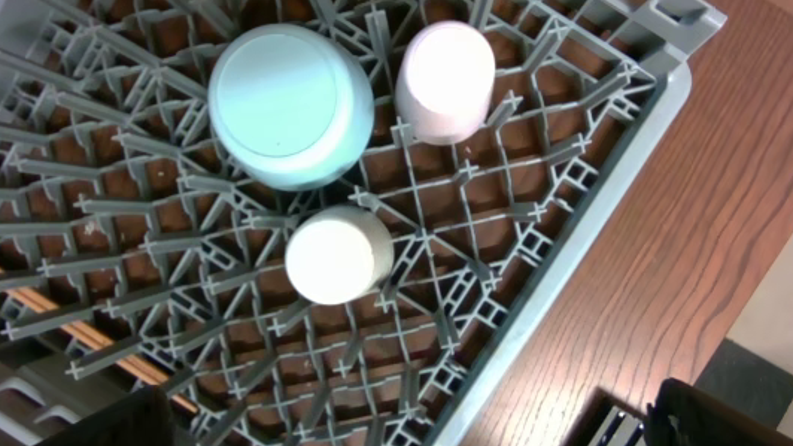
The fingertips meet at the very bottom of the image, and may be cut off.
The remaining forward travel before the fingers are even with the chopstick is 27.0cm.
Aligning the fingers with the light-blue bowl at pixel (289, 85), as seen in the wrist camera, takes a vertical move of 3.6cm up.
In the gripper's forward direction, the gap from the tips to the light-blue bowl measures 26.1cm.
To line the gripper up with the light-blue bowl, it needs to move 7.6cm left.
